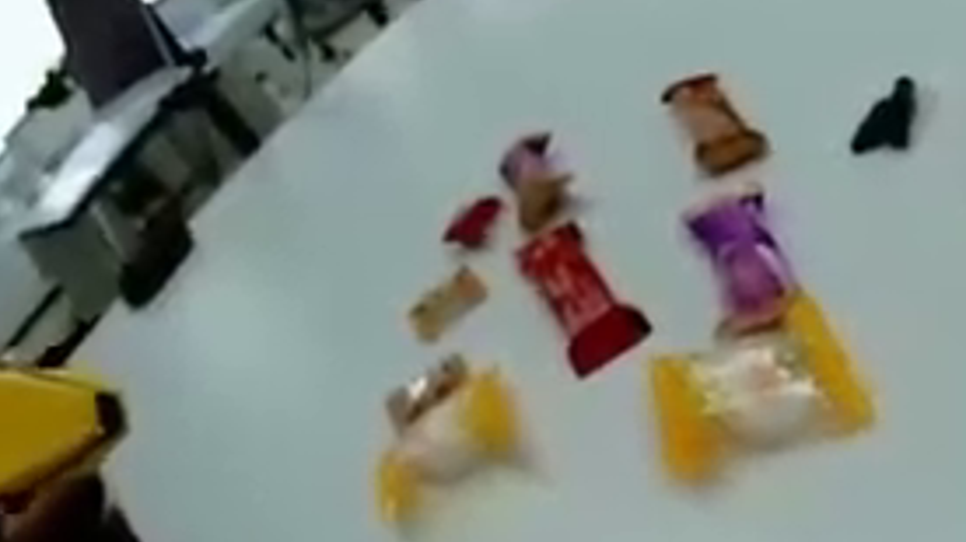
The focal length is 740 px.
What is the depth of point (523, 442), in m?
0.30
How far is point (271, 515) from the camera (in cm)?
33.8
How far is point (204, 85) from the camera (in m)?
0.98
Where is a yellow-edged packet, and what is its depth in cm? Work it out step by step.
Location: (771, 389)
Opposite edges: (729, 341), (775, 447)
Span in the image = √((775 - 729)² + (447 - 341)²) = 116 px
True span ≈ 4.0 cm
Distance from the camera = focal length × true span / span in the image = 740 × 4.0 / 116 = 25.5 cm
